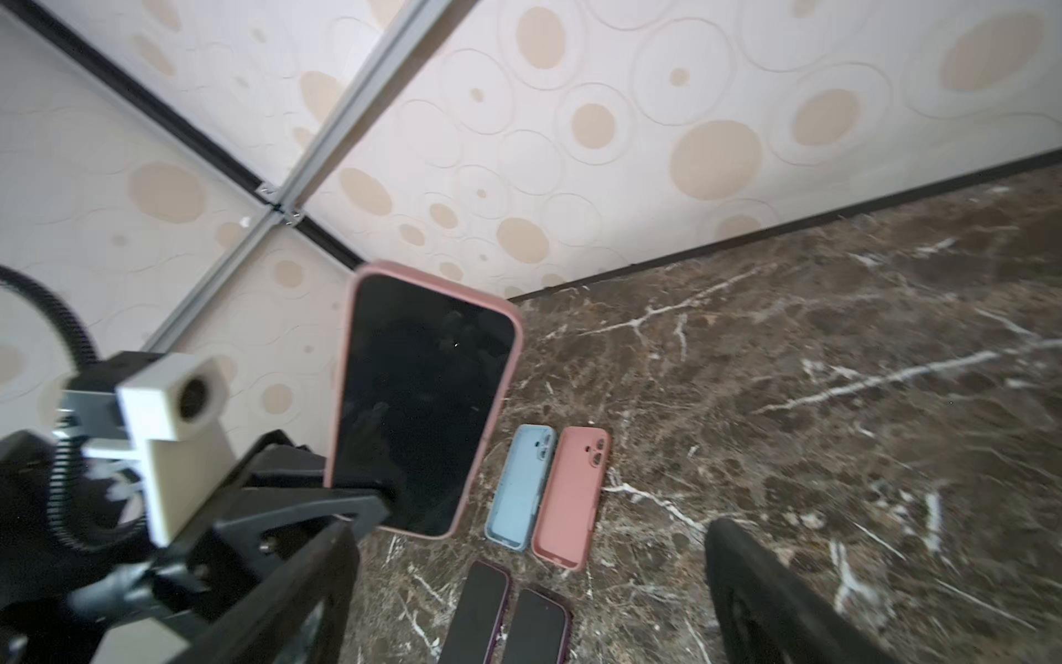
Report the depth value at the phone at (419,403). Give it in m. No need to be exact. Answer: That's 0.17 metres.
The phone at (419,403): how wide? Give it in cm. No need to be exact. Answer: Best guess: 7 centimetres.
